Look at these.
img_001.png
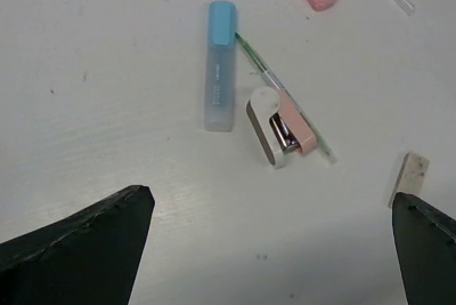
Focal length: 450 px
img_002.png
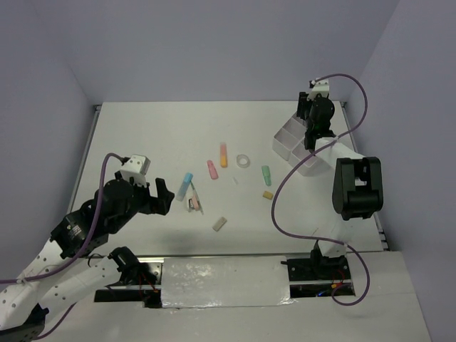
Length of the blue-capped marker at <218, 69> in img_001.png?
11.4 cm

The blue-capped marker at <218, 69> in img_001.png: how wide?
2.5 cm

